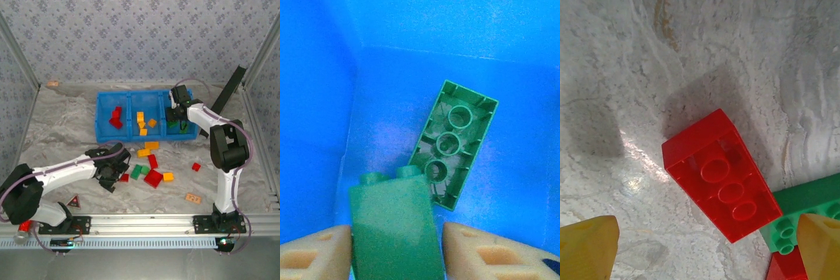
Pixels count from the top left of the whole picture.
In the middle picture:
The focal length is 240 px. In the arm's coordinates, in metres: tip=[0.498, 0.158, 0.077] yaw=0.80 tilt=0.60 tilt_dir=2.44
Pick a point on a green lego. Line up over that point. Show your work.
Green lego: at (394, 233)
Where the gripper would land: (397, 235)
Offset right in the picture ≈ -0.001 m
Offset up in the picture ≈ 0.001 m
Picture right, in the arm's axes = (cos(yaw), sin(yaw)) = (cos(0.80), sin(0.80)) = (0.697, 0.717)
Picture up, in the arm's axes = (-sin(yaw), cos(yaw)) = (-0.717, 0.697)
Move = offset right × picture right + offset up × picture up = -0.001 × (0.697, 0.717) + 0.001 × (-0.717, 0.697) = (-0.001, 0.000) m
Target = tip + move = (0.498, 0.158) + (-0.001, 0.000) = (0.497, 0.158) m
Length of the move = √((-0.001)² + 0.000²) = 0.001 m
Already lined up (within 0.02 m)? 0.001 < 0.02, so yes
